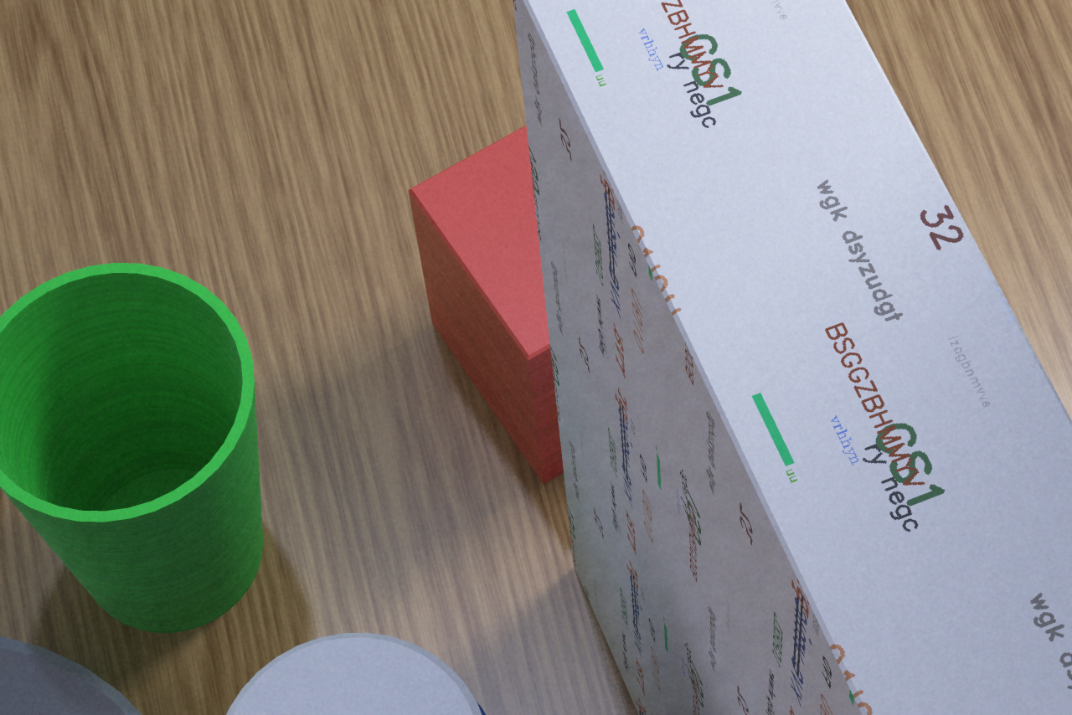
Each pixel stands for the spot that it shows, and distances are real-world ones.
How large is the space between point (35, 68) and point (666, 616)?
33.2 cm

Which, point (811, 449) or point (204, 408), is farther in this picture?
point (204, 408)

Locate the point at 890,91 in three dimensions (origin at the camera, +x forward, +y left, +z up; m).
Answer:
(0.562, -0.067, 0.050)

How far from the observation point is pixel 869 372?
0.535 meters

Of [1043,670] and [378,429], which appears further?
[378,429]

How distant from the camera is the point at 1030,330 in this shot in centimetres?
86.1

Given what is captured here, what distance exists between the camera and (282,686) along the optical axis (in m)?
0.669

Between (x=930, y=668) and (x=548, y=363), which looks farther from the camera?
(x=548, y=363)

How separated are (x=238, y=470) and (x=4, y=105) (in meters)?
0.207

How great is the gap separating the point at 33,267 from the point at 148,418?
8.6 cm

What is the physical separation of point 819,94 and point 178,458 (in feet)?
1.087

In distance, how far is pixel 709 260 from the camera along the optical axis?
21.55 inches

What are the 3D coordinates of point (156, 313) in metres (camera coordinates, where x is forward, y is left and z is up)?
(0.786, 0.100, 0.012)

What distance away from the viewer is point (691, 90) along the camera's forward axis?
56.5 cm

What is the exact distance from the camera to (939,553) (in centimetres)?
51.8

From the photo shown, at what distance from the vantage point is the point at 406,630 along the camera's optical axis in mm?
827

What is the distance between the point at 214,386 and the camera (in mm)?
802
